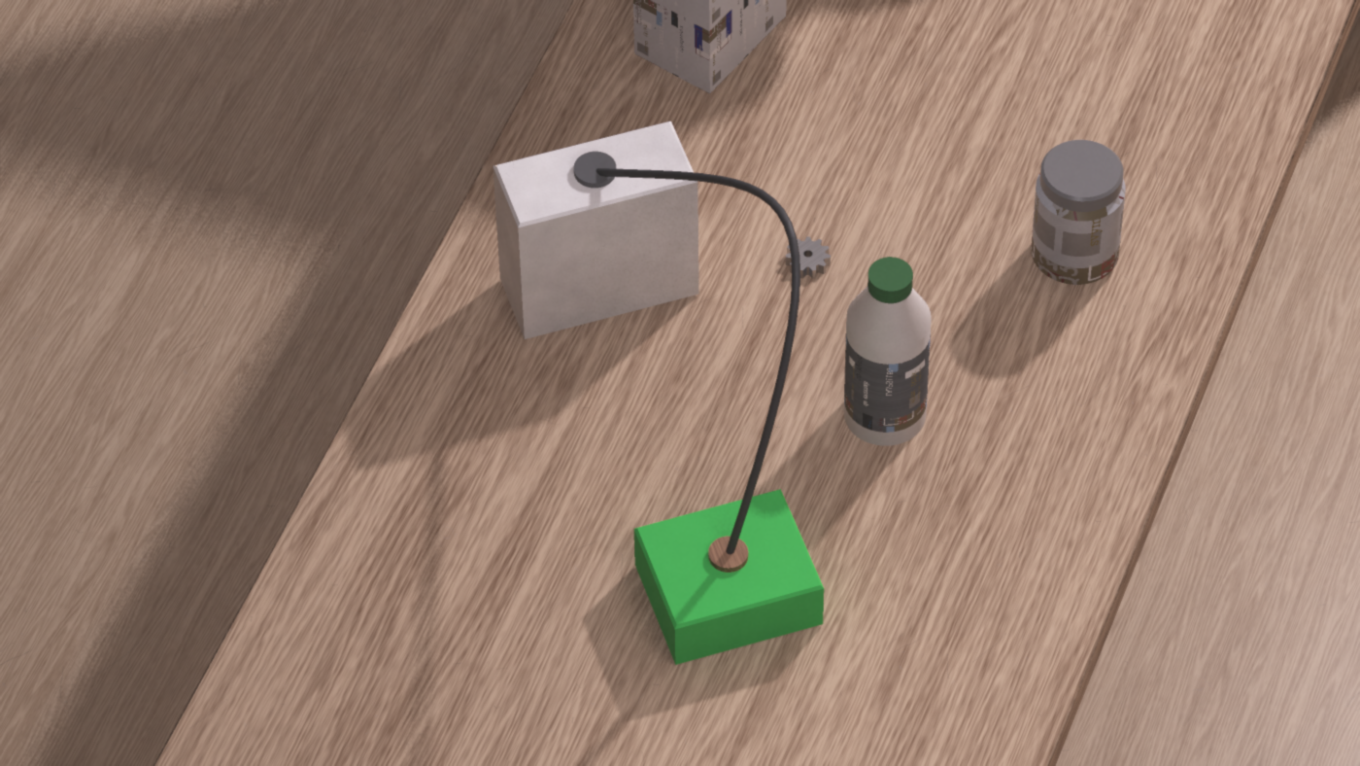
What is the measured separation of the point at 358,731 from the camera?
301.6cm

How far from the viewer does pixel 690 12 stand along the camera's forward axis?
3.314 metres

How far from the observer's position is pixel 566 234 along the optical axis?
10.336 ft

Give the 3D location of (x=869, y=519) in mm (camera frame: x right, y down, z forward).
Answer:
(129, 93, 3121)

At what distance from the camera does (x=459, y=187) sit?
13.575ft

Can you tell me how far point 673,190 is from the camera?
10.338 feet

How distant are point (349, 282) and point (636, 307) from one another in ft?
2.870

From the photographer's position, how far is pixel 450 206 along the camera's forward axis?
4123 mm

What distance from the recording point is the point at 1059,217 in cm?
319.3

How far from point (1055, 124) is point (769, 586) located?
0.498 m

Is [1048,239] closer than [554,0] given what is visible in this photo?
Yes

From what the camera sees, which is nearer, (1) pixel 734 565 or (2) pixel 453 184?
(1) pixel 734 565

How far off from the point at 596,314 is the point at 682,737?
358mm

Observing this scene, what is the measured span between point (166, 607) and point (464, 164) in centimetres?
54.5

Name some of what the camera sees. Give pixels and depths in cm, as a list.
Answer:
- bottle [887,357]: 308.6 cm

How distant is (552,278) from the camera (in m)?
3.181

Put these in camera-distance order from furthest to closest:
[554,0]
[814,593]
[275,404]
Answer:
[554,0]
[275,404]
[814,593]

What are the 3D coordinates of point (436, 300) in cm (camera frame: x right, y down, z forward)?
(-17.2, -5.8, 324.7)
